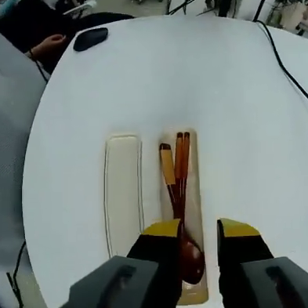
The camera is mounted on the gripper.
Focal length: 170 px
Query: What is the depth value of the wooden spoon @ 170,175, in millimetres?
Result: The camera is 207 mm from the wooden spoon @ 170,175.
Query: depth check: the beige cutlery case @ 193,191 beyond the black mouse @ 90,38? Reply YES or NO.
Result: NO
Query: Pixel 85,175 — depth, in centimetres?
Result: Looks like 24 cm.
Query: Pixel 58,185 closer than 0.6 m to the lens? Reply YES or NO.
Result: YES
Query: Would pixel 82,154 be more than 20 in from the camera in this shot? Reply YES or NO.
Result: NO
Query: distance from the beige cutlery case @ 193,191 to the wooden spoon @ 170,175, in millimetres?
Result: Somewhere around 35 mm.
